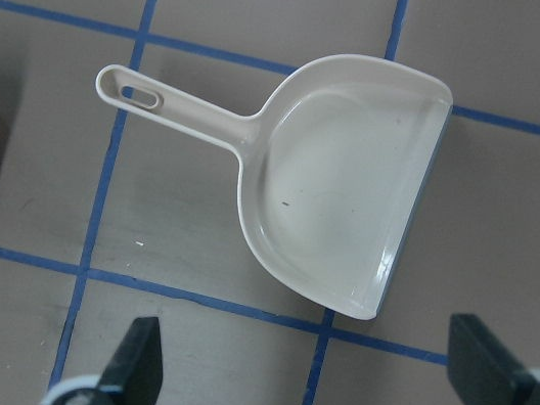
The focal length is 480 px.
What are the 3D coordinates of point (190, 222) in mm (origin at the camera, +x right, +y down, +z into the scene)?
(-76, 19, 461)

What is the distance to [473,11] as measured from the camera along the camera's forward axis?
0.461 m

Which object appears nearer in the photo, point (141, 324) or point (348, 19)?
point (141, 324)

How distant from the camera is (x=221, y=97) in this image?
464 mm

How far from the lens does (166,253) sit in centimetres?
46.1

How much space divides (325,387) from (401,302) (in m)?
0.108

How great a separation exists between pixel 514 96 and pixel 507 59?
0.036 m

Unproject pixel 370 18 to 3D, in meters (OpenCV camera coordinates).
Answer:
(0.097, -0.178, 0.463)

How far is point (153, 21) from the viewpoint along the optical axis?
1.535ft

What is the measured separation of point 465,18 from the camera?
18.16 inches

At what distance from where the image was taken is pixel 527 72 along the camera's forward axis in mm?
458

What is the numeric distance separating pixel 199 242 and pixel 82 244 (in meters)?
0.114

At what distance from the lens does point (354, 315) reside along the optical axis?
42.3cm

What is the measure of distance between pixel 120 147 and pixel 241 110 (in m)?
0.123

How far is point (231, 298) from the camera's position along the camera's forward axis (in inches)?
18.03

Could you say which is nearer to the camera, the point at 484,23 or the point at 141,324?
the point at 141,324

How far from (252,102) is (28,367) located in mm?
335

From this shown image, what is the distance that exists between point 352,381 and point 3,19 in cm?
49.0

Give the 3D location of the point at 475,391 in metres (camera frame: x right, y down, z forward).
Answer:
(0.054, 0.050, 0.126)

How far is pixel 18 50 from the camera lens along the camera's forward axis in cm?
47.0
